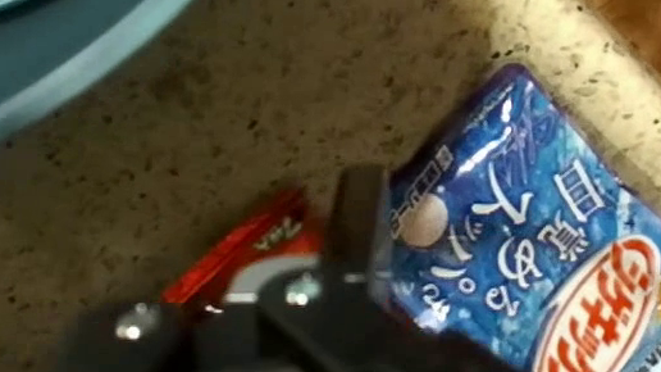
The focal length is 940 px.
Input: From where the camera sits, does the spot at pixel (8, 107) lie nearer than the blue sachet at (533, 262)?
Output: yep
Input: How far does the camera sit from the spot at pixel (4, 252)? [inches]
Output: 12.6
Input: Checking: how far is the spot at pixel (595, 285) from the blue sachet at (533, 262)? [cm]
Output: 2.3
